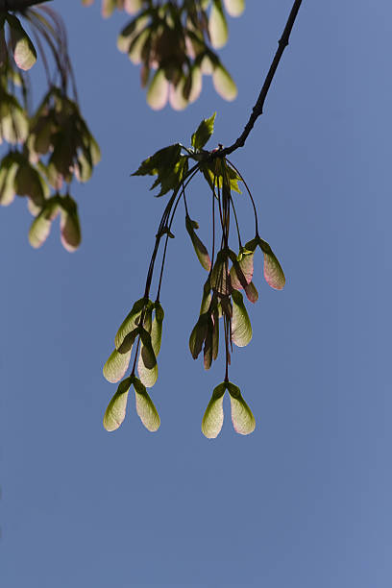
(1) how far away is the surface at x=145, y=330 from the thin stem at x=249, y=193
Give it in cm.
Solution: Roughly 6.6 cm in a straight line.
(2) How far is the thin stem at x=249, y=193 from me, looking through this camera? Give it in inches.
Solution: It's roughly 15.4 in from the lens.
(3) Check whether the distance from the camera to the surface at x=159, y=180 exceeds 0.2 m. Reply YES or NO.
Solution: YES
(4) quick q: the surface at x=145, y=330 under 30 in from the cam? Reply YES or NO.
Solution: YES
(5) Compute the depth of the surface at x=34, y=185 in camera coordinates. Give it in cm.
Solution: Roughly 28.5 cm from the viewpoint.
